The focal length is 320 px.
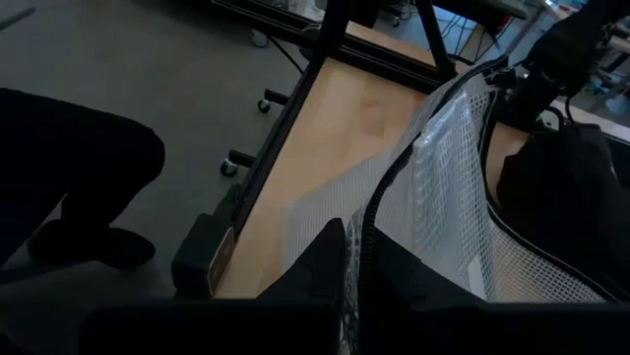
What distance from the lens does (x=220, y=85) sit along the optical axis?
5.592 feet

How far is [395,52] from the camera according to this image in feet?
1.888

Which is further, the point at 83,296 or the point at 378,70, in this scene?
the point at 83,296

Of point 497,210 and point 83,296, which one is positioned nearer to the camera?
point 497,210

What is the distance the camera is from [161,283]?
39.75 inches

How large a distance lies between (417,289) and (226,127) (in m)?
1.548

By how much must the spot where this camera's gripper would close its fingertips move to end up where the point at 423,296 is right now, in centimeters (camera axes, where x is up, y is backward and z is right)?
(-0.3, 5.1, 0.9)

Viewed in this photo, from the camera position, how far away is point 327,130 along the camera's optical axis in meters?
0.418

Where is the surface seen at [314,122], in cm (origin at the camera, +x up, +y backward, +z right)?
(7.4, -42.2, -0.4)

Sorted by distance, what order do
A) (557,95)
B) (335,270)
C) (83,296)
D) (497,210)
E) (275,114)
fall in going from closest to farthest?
(335,270), (497,210), (557,95), (83,296), (275,114)

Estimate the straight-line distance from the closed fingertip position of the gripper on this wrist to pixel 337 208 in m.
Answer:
0.218

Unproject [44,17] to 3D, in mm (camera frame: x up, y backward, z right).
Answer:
(858, -1685, -1449)

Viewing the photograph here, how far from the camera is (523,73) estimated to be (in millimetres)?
542

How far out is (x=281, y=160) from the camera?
0.363 meters

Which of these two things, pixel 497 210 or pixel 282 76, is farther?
pixel 282 76

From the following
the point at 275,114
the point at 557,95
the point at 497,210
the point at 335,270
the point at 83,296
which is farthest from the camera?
the point at 275,114

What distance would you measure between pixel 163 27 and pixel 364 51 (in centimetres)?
182.5

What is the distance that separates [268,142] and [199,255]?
18.7 centimetres

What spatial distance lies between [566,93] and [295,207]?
0.472 meters

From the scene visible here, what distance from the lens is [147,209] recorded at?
3.795ft

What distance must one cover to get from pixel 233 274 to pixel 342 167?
0.179 meters

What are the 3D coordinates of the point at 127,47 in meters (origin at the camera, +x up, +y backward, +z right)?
(0.704, -1.703, -1.021)

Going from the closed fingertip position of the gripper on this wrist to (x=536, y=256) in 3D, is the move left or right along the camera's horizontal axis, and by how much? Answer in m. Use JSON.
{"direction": "right", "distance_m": 0.227}

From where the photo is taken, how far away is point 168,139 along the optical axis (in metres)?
1.382

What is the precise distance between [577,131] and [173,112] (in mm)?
1508

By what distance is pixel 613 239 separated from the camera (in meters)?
0.305

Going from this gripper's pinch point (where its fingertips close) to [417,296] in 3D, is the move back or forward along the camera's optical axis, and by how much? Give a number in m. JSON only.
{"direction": "back", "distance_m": 0.051}
